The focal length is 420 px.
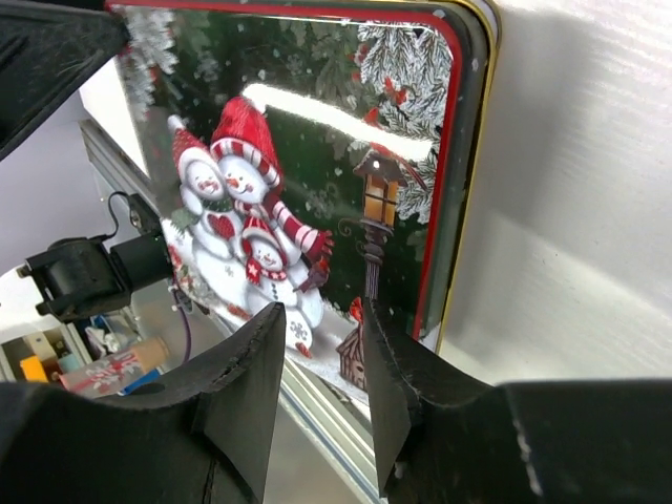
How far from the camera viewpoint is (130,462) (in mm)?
46

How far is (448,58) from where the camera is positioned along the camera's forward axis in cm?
10.2

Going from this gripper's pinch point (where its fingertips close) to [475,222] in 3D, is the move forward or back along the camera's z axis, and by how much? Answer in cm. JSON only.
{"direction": "forward", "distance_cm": 3.0}

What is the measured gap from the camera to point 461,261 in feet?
0.63

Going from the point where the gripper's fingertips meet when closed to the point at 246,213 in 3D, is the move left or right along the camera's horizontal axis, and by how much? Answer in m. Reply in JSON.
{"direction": "left", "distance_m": 0.035}

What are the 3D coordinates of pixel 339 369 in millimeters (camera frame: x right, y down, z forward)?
(1, 51, 185)

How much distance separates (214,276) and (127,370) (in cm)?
63.6

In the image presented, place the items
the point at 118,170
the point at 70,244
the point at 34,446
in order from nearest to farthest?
the point at 34,446 < the point at 70,244 < the point at 118,170

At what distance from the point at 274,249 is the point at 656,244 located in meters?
0.14

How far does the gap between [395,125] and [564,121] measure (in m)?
0.06

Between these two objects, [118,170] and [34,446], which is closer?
[34,446]

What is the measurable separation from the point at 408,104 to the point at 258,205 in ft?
0.27

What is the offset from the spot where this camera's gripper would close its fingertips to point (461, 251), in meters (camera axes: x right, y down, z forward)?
(0.062, -0.021, 0.042)

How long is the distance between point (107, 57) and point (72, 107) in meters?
0.57

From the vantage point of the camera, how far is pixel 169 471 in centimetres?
5.6

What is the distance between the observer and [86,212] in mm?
744

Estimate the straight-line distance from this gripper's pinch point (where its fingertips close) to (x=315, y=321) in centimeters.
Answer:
3.4

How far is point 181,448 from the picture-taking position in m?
0.05

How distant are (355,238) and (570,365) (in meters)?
0.11

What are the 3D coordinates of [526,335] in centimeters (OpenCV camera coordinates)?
(8.3, 3.5, 18.2)

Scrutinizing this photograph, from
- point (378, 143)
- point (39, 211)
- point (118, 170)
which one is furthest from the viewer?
point (39, 211)

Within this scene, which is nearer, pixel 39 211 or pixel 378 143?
pixel 378 143

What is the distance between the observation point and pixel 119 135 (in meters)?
0.53

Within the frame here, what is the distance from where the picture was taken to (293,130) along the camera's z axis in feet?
0.46

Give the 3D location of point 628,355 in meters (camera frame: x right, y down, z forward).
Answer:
(0.108, 0.037, 0.152)

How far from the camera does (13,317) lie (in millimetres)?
416

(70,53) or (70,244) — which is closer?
(70,53)
